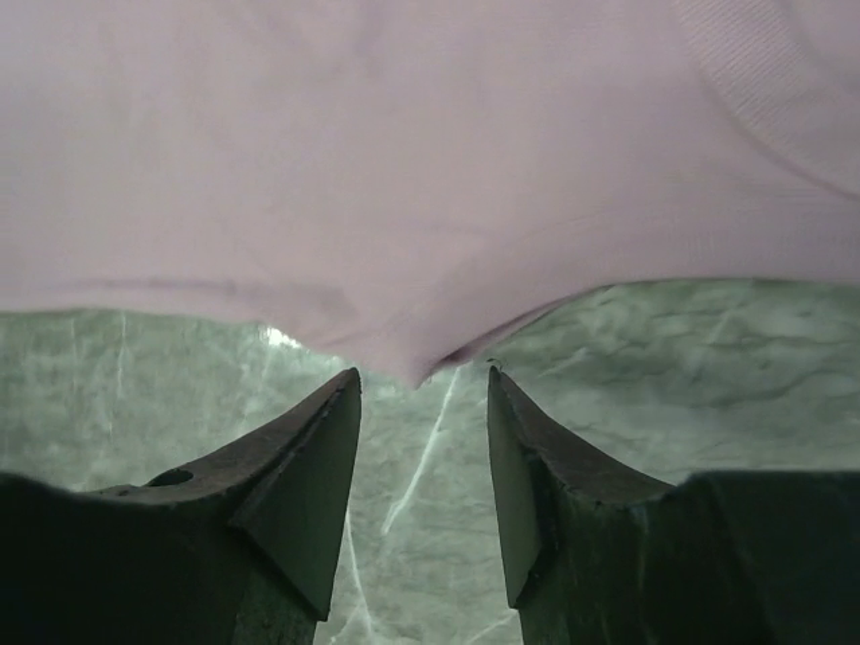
**left or right of the jaws: the pink cloth at pixel column 383, row 180
1. right 2. left**
2

**19cm forward along the gripper axis — would that still leave it short of the pink cloth at pixel column 383, row 180?
1. Yes 2. No**
2

